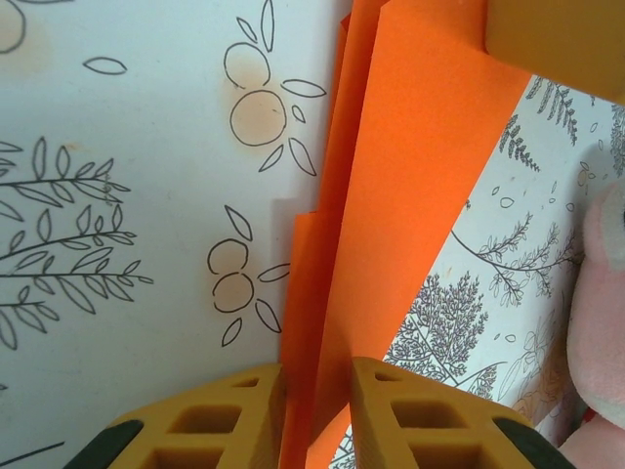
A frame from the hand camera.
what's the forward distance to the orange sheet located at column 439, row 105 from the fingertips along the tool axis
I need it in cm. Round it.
The orange sheet located at column 439, row 105 is 3 cm ahead.
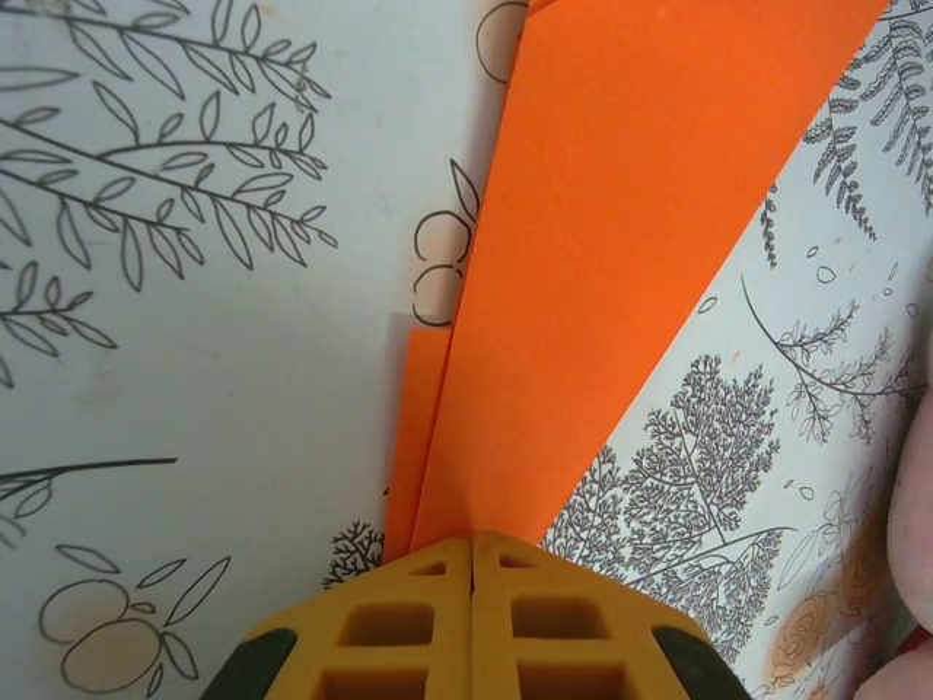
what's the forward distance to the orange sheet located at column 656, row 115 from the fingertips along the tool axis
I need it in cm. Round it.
The orange sheet located at column 656, row 115 is 3 cm ahead.
